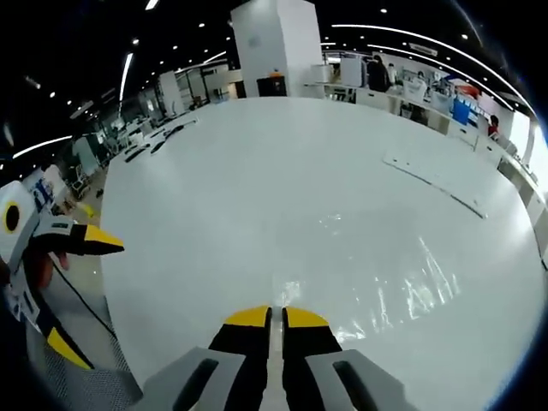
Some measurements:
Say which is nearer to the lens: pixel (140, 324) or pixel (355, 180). Pixel (140, 324)
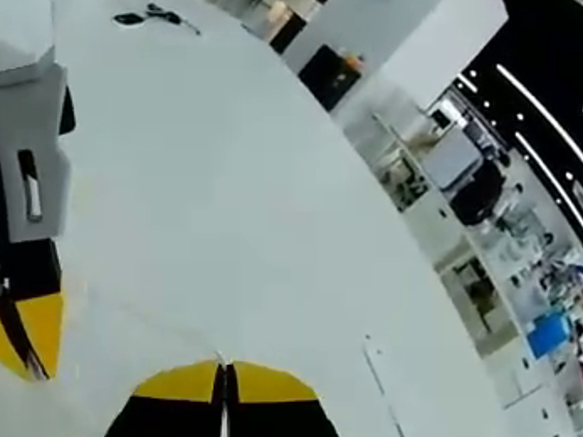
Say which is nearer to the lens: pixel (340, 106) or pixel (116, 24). Pixel (116, 24)
